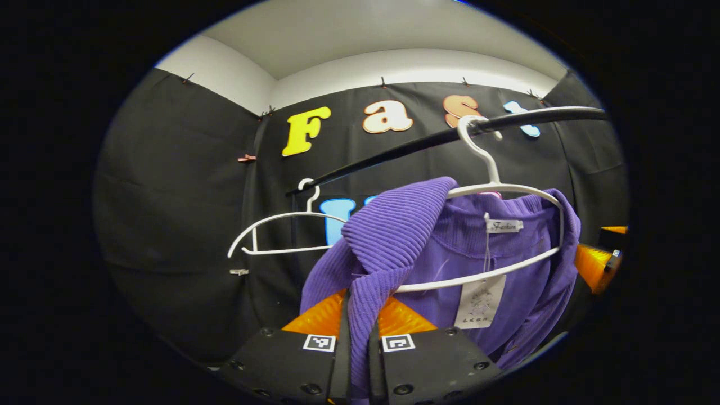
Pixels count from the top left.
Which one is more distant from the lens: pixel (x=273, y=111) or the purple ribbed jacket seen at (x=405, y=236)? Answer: pixel (x=273, y=111)
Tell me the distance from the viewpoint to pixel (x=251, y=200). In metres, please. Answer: 0.907
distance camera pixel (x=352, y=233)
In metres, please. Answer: 0.131
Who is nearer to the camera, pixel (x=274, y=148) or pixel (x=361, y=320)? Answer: pixel (x=361, y=320)
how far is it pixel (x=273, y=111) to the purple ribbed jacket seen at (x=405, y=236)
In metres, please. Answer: 1.347
